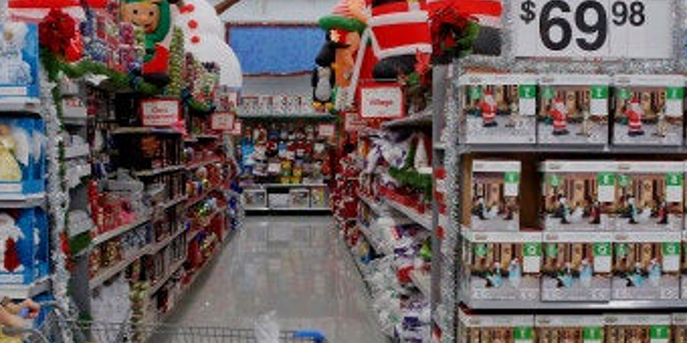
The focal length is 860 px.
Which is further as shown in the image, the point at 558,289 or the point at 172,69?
the point at 172,69

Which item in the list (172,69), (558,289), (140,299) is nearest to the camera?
(558,289)

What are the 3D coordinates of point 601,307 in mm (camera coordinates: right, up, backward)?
(1145, -609, -3827)

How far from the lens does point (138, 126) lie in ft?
23.3

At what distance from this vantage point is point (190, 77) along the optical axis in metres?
9.21

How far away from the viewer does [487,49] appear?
213 inches

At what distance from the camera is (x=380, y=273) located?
7.34 m

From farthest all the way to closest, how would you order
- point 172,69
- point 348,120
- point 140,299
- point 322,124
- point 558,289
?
point 322,124
point 348,120
point 172,69
point 140,299
point 558,289

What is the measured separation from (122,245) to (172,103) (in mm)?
1369

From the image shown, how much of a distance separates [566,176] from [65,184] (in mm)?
2289

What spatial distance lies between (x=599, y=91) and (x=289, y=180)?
626 inches

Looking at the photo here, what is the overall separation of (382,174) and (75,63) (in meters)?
4.10

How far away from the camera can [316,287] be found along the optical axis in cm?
964

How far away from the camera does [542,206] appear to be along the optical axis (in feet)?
12.5

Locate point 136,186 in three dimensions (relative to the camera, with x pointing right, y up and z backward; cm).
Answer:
(-159, -12, -652)

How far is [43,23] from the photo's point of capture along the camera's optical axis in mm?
3778

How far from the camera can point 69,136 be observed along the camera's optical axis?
14.8 feet

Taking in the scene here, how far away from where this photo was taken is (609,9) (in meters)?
3.91

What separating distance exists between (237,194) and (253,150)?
2.91m

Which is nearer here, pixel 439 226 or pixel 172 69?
pixel 439 226

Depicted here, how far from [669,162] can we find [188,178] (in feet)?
23.0

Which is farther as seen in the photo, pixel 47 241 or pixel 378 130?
pixel 378 130

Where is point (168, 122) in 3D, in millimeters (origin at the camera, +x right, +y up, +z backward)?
(-1394, 392, -6802)
